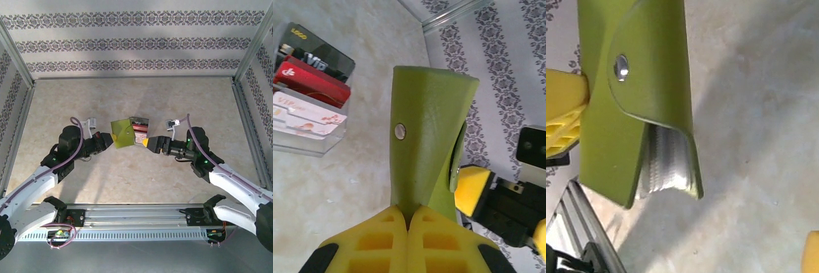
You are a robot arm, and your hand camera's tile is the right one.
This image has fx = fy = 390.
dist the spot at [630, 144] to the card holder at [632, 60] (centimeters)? 3.3
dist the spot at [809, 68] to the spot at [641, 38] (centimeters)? 26.4
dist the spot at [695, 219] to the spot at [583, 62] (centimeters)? 27.0
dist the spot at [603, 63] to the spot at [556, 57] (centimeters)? 58.2
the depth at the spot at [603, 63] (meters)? 0.168
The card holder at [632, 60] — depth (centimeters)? 14.5
